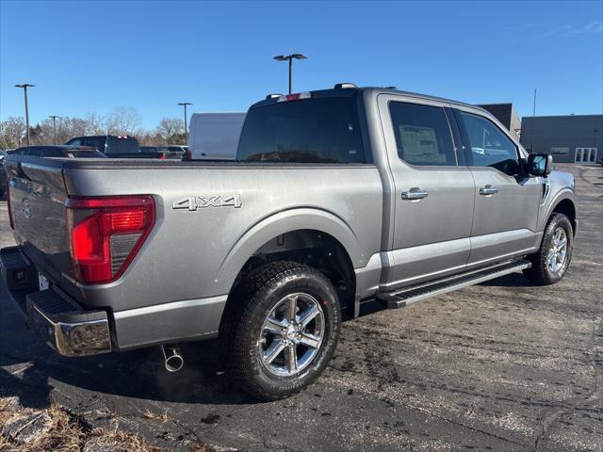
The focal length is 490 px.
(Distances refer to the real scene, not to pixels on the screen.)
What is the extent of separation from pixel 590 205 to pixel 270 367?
16111 millimetres

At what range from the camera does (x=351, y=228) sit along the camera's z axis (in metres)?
3.42

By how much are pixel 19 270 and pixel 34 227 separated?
1.48ft

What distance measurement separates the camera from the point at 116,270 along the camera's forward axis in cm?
246

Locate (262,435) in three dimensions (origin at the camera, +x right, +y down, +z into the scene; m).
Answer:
(-0.22, 1.18, 2.79)

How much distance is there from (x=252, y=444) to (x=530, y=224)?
12.7ft

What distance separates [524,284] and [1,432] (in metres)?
5.42

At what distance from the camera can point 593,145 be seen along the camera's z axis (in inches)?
2527

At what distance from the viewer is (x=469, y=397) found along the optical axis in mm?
3219

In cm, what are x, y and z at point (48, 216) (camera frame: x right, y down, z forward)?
(-143, -6, 279)

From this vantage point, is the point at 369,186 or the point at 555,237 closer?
the point at 369,186

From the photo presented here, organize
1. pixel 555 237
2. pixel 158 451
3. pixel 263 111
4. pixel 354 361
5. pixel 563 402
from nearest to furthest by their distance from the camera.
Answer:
pixel 158 451
pixel 563 402
pixel 354 361
pixel 263 111
pixel 555 237

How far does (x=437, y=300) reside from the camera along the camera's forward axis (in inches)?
208

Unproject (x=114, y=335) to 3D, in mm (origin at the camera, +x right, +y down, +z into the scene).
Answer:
(-954, 560, 2518)

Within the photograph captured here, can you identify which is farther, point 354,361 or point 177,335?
point 354,361

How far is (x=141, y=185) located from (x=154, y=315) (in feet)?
2.26

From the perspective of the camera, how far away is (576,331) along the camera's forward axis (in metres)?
4.40

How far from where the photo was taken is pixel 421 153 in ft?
13.3

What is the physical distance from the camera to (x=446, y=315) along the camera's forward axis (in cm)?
480

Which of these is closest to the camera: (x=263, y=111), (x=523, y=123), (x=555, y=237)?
(x=263, y=111)

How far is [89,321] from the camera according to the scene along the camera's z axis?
96.3 inches

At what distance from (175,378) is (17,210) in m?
1.68

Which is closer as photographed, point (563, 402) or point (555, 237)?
point (563, 402)
